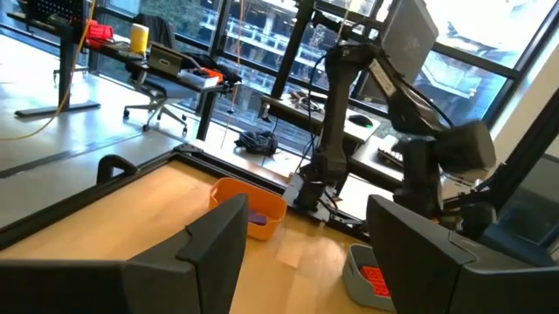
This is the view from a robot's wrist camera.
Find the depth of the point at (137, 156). 8.0 feet.
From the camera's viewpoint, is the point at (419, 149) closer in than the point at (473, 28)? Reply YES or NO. YES.
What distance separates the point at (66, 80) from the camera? 8.3 feet.
